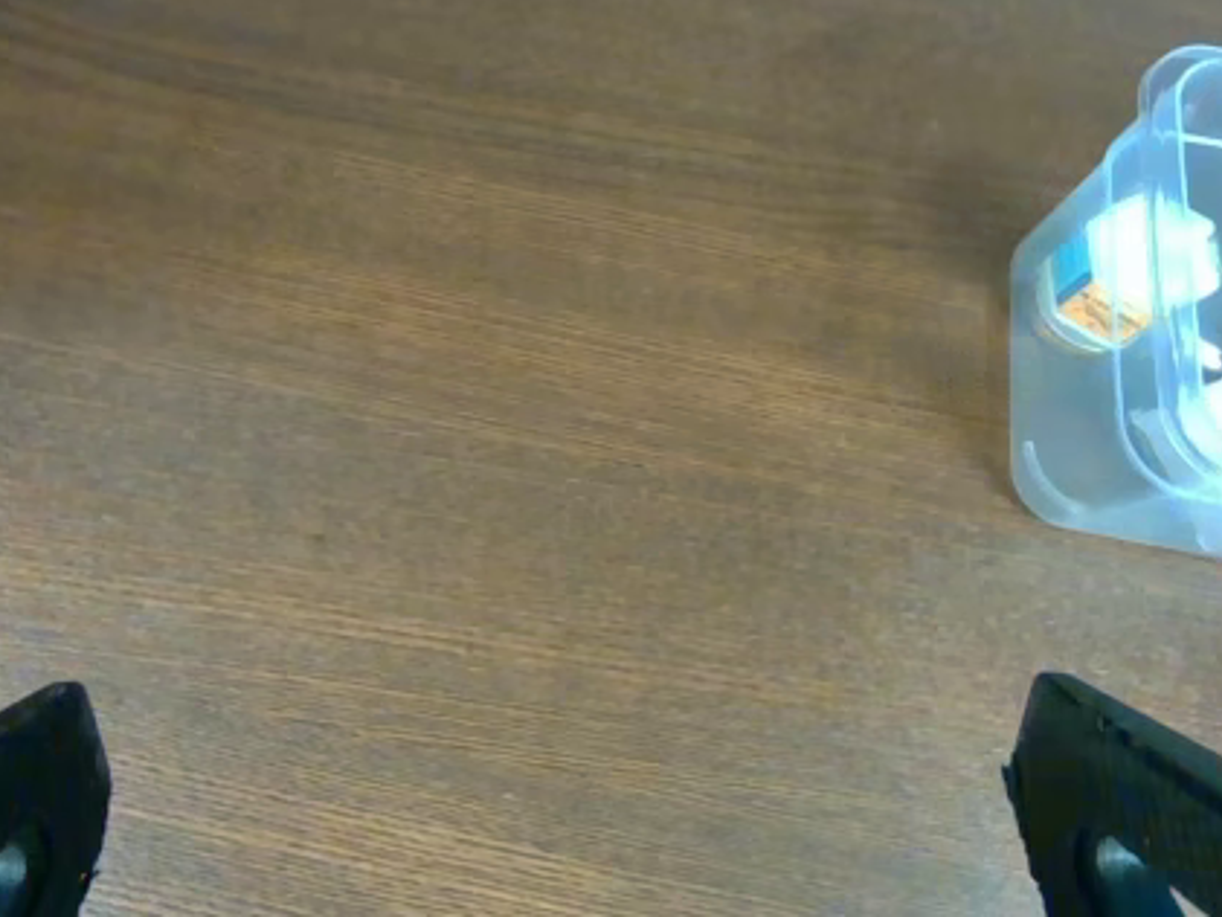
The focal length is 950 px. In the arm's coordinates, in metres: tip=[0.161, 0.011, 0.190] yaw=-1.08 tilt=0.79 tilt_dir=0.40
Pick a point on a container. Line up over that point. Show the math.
Container: at (1075, 425)
Where the gripper would land: (502, 725)
Error right in the picture: about 0.181 m
Error up in the picture: about 0.093 m
Picture right, in the arm's axes = (cos(yaw), sin(yaw)) = (cos(-1.08), sin(-1.08)) = (0.471, -0.882)
Picture up, in the arm's axes = (-sin(yaw), cos(yaw)) = (0.882, 0.471)
Move = error right * picture right + error up * picture up = 0.181 * (0.471, -0.882) + 0.093 * (0.882, 0.471) = (0.167, -0.116) m
Target = tip + move = (0.161, 0.011) + (0.167, -0.116) = (0.328, -0.105) m
Distance to move = sqrt(0.167^2 + (-0.116)^2) = 0.203 m
Already lined up (within 0.02 m)? 0.203 >= 0.02, so no
